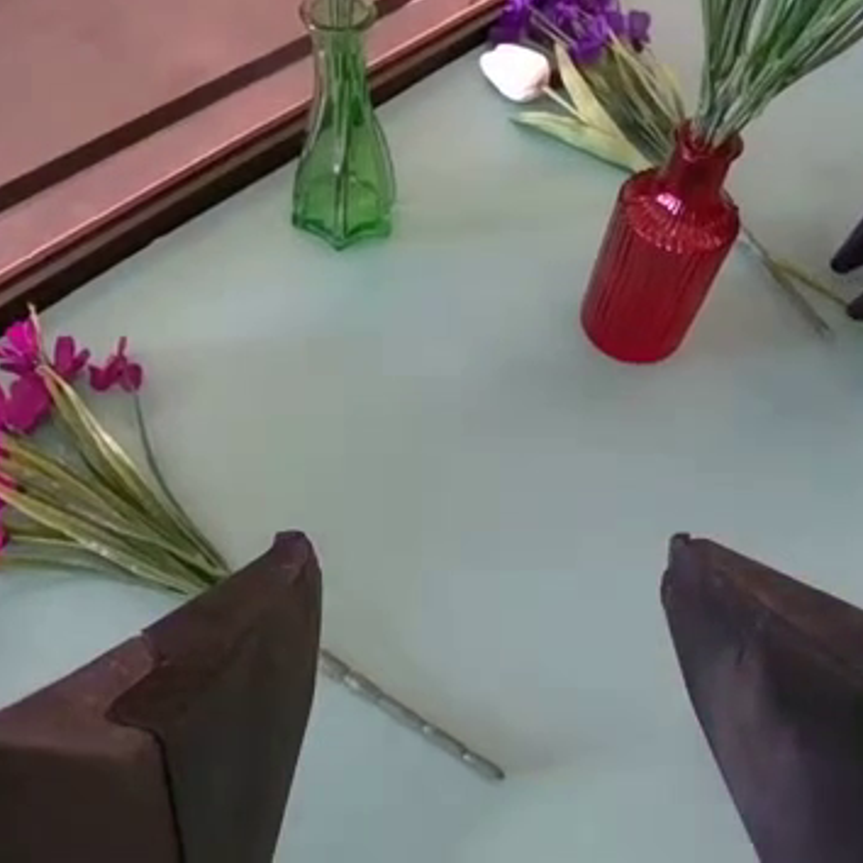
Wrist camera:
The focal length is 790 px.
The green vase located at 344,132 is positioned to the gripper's left.
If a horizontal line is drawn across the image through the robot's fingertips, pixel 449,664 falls below it.
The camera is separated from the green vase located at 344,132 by 418 mm.
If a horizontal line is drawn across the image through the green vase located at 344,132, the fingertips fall below it.
